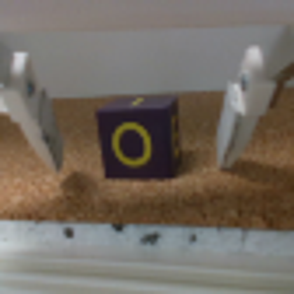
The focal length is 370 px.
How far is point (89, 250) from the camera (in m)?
0.15
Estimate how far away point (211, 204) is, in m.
0.15
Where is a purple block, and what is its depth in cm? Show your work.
Pixel: (138, 134)
Edge pixels: (99, 136), (176, 136)
Span in pixels = 176 - 99 = 77 px
Actual span: about 3.8 cm
Depth = focal length * actual span / span in pixels = 370 * 3.8 / 77 = 18.3 cm
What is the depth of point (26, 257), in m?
0.14
